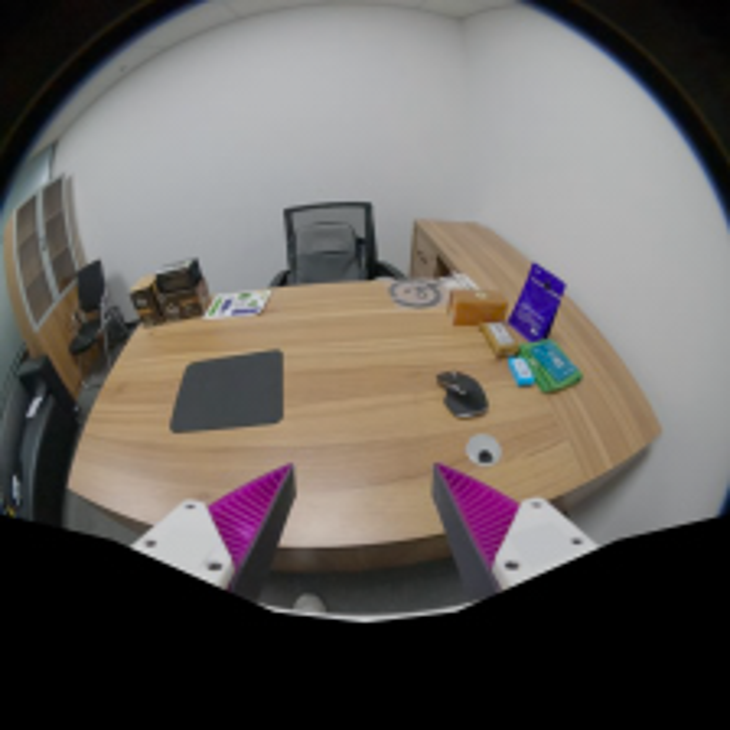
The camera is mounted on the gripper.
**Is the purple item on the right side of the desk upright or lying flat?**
Upright, leaning back slightly

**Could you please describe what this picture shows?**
A fisheye view of an office shows a two-fingered gripper facing a wooden desk that holds a mouse, a dark mat and several small boxes, with a chair behind it.

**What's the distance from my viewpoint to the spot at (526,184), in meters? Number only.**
1.017

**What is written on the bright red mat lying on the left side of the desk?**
The mat on the left side of the desk is dark grey rather than bright red, and no writing is visible on it.

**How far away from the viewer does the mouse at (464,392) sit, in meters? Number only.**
0.511

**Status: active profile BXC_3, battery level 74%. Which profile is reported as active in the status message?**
The active profile is BXC_3.

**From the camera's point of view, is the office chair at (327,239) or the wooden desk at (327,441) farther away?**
office chair

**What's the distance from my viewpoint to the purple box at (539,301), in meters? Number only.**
0.644

